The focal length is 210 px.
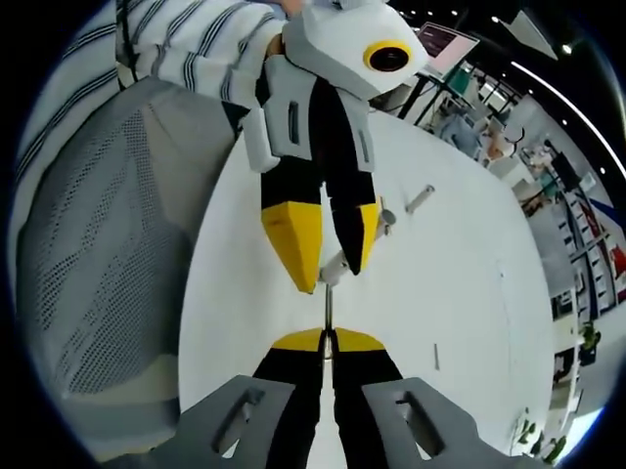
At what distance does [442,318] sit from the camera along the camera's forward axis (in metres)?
0.25

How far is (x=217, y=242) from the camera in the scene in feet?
0.68

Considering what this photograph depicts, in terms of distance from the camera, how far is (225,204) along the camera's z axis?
0.757ft

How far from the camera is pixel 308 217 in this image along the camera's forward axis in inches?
3.59

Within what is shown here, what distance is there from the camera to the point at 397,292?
0.805ft

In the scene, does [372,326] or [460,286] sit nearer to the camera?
[372,326]

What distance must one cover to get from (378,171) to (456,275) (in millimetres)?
227

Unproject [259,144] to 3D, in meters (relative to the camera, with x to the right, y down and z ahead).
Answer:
(-0.025, -0.037, 0.072)

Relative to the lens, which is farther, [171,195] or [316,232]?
[171,195]

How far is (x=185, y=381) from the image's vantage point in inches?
5.10

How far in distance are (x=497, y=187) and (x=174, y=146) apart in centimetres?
98.7

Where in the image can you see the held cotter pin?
(328, 311)

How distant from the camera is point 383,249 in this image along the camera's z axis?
270 mm

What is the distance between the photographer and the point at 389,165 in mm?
370

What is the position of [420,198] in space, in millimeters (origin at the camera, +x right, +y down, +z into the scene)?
(149, -61, 291)

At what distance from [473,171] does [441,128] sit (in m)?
1.44

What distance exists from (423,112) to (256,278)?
2041mm

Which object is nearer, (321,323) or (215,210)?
(321,323)
